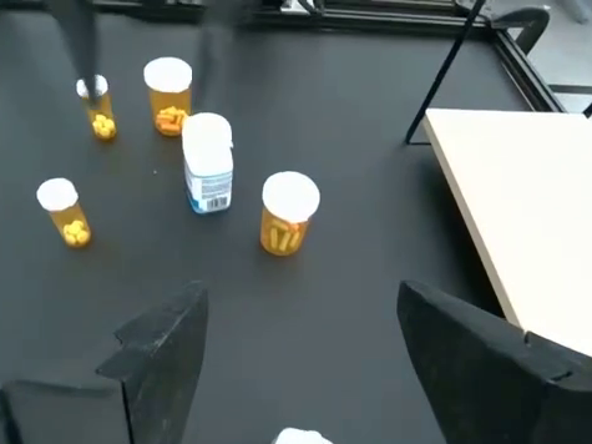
Suppose the lens faces north horizontally: is the white cap at [166, 72] more to the east or west of the image centre? West
If rows were numbered upward starting from the bottom edge, which of the white cap at [166, 72] or the barcode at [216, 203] would be in a higher-numbered row? The white cap
Seen from the wrist camera, should the robot steer its gripper right or left to approach the barcode? Left
